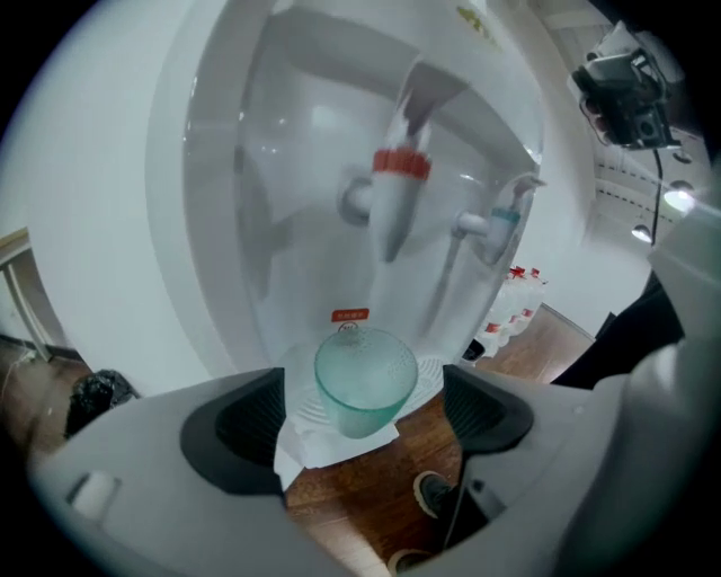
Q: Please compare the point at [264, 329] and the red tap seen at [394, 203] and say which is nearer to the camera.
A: The red tap seen at [394, 203] is the nearer one.
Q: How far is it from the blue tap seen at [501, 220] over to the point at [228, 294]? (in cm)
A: Looks like 19.2 centimetres.
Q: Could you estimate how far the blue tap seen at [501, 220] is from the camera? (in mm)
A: Maybe 100 millimetres.
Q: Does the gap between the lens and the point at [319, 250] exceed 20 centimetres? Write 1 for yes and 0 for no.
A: 0
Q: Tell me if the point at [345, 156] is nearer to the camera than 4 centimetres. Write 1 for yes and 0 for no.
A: 0
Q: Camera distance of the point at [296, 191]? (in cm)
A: Approximately 8.2 centimetres.
